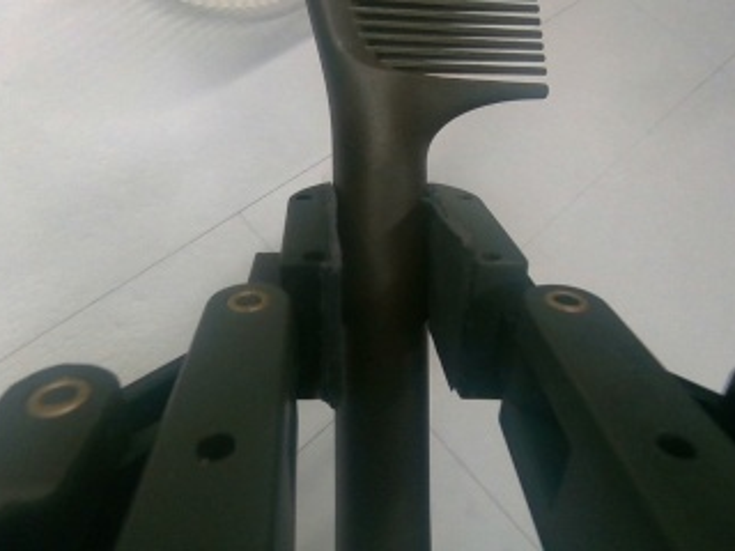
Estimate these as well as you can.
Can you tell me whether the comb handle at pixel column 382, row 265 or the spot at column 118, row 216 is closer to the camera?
the comb handle at pixel column 382, row 265
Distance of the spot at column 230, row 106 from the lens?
23.8cm
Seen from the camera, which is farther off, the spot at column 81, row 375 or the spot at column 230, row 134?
the spot at column 230, row 134
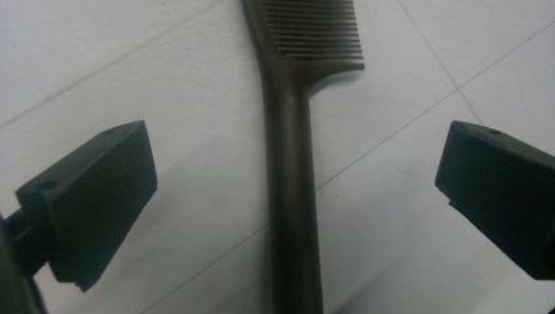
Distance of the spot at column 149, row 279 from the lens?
11.5cm
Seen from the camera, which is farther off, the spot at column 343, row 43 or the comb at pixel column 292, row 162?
the spot at column 343, row 43
